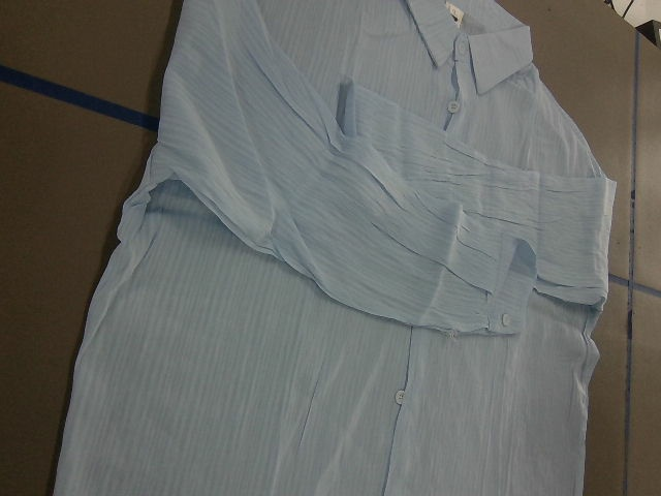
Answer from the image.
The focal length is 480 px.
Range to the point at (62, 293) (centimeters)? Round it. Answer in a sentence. It's 30 centimeters away.
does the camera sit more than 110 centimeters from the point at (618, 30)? No.
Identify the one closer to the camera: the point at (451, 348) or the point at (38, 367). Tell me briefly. Going with the point at (38, 367).
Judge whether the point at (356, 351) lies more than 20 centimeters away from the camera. Yes.
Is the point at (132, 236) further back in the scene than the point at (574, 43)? No.
